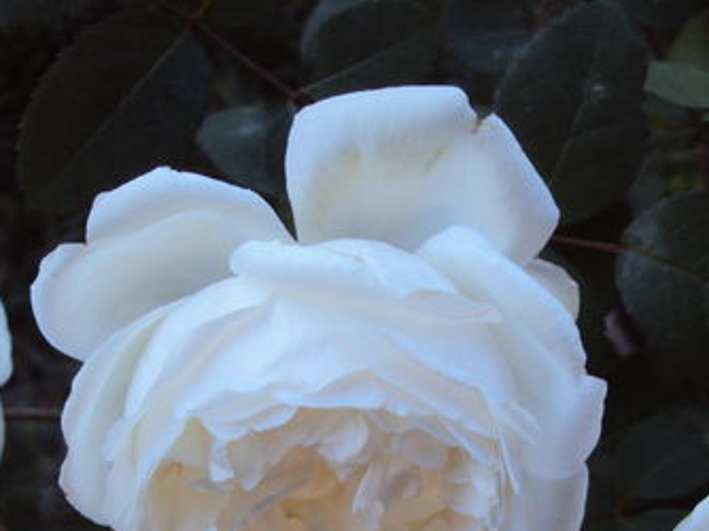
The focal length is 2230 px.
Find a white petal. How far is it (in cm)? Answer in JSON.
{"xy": [412, 173], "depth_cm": 36.8}
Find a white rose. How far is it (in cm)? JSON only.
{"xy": [330, 381], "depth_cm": 34.3}
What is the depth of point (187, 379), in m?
0.35
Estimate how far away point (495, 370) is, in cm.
34.7
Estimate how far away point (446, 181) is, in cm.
36.7
